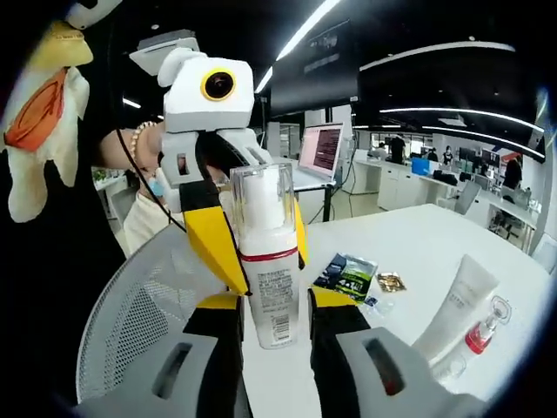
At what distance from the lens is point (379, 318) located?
253 millimetres

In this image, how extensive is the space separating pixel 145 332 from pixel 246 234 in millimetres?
212

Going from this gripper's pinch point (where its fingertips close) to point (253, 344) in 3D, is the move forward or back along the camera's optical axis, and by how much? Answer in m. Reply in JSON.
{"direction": "forward", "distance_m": 0.105}

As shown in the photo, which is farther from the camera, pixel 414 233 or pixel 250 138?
pixel 414 233

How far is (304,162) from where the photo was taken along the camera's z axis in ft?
2.979

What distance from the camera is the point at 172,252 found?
0.265 metres

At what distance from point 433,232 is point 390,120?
5269 millimetres

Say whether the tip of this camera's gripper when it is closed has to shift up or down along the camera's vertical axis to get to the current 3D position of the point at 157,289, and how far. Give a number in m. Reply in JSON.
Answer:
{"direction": "down", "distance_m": 0.058}

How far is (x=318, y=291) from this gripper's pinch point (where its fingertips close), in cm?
3.3

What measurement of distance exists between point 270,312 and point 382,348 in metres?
0.063

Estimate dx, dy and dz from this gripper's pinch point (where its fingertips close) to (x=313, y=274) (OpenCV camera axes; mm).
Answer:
(75, 93, 270)

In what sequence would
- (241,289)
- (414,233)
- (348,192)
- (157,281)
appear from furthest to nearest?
(348,192) → (414,233) → (157,281) → (241,289)

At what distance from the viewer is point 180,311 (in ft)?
0.747

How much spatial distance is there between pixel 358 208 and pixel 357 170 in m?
0.977

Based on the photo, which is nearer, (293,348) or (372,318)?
(293,348)

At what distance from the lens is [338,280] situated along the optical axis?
1.200 ft

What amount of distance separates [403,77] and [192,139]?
4.269m

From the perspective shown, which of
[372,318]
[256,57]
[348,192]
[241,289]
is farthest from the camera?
[348,192]

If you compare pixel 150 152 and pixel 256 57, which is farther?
pixel 256 57

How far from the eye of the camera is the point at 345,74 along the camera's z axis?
45.6cm

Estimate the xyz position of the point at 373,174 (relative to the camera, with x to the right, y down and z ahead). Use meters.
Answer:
(2.036, -0.737, 3.406)

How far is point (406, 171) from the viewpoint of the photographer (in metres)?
2.257

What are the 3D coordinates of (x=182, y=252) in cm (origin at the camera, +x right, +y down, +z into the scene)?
(-16.3, 7.3, 28.6)

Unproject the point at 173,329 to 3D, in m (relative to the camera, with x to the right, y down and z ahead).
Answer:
(-0.145, 0.169, 0.190)

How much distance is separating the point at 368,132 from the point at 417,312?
216.92 inches

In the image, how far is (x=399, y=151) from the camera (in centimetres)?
354.9

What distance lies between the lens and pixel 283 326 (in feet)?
0.319
